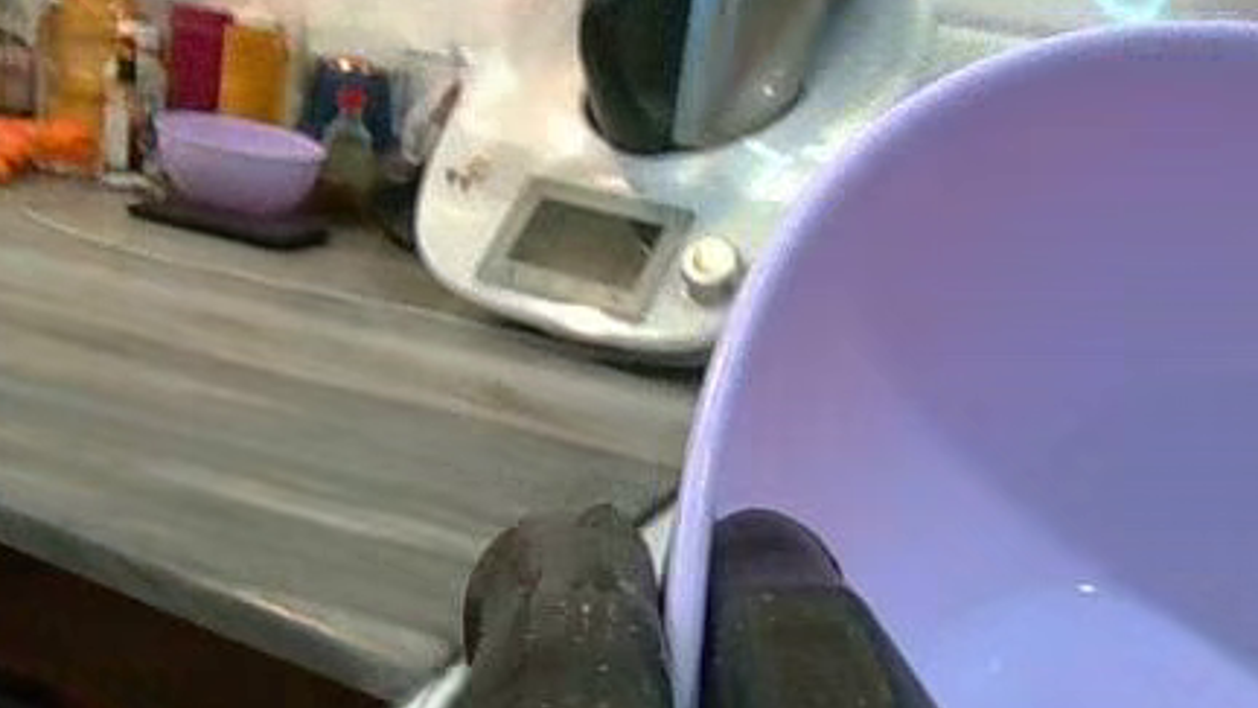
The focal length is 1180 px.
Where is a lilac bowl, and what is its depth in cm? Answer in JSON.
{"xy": [225, 161], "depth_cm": 94.4}
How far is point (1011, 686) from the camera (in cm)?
13.3
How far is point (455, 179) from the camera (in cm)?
80.0
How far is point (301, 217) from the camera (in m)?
0.994
